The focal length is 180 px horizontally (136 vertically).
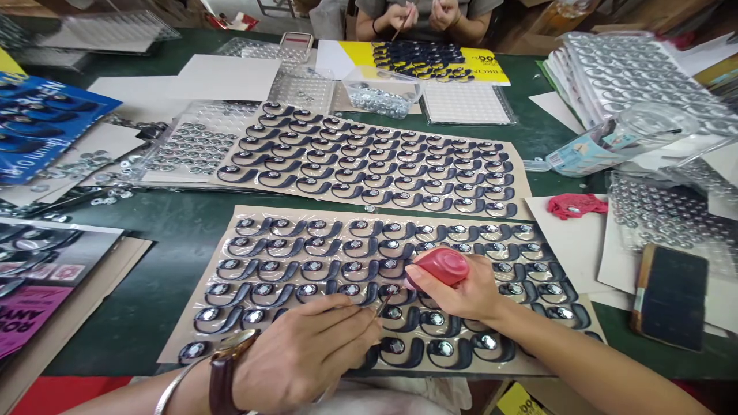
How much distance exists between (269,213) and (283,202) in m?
0.033

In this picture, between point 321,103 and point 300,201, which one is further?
point 321,103

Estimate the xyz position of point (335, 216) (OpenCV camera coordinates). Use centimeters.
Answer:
(-6.8, 2.6, 29.6)

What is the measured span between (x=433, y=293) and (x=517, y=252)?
20.9cm

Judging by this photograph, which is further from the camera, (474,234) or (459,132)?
(459,132)

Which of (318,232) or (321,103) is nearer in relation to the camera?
(318,232)

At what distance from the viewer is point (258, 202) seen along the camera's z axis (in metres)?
0.301

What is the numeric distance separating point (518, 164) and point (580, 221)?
0.168 m

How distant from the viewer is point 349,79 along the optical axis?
0.455 m

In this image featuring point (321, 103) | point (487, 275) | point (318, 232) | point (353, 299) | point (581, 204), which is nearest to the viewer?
point (487, 275)

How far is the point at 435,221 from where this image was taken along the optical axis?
306 millimetres

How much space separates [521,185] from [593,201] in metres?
0.116

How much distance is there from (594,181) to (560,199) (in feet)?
0.437

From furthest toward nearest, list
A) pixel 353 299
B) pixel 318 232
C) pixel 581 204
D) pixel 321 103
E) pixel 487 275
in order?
pixel 321 103 > pixel 581 204 > pixel 318 232 > pixel 353 299 > pixel 487 275

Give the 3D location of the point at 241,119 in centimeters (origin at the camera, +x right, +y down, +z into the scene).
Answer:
(-25.6, -21.5, 34.1)

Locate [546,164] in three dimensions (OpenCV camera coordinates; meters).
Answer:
(0.359, -0.114, 0.379)

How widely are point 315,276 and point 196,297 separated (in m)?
0.155

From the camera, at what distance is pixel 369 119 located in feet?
1.371

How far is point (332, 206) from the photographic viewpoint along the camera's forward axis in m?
0.306

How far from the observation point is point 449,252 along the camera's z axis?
17.4 cm

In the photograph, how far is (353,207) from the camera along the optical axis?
30.6 centimetres

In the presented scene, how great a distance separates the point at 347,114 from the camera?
0.414m

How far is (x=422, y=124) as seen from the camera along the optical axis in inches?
16.61
